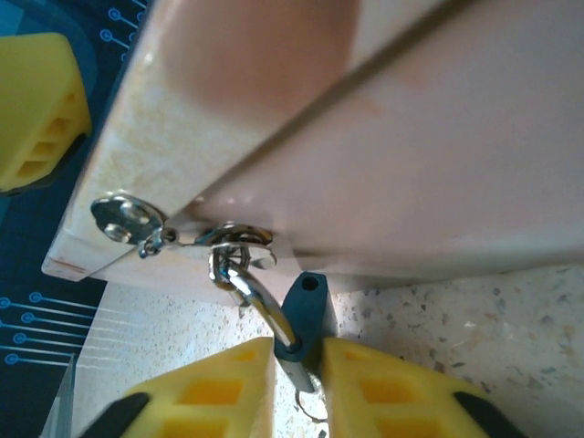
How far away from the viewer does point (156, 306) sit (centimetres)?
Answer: 30.4 centimetres
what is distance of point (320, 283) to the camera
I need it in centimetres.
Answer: 10.0 centimetres
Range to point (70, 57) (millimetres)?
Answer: 116 millimetres
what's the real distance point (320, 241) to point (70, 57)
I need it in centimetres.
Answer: 10.5 centimetres
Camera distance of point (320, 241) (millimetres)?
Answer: 83 millimetres
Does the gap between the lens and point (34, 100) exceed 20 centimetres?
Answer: no
